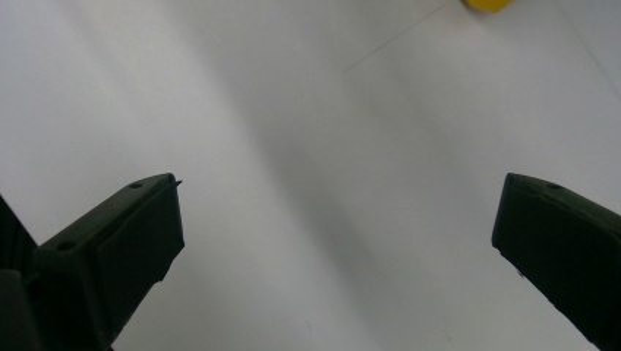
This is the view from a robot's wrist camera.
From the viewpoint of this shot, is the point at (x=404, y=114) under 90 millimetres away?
nope
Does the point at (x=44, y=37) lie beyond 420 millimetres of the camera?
nope
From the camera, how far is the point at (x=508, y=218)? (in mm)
about 86 millimetres
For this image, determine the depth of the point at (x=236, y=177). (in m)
about 0.195 metres
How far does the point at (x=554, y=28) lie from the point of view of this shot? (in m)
about 0.200 metres
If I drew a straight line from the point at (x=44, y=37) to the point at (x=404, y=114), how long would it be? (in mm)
about 220 millimetres
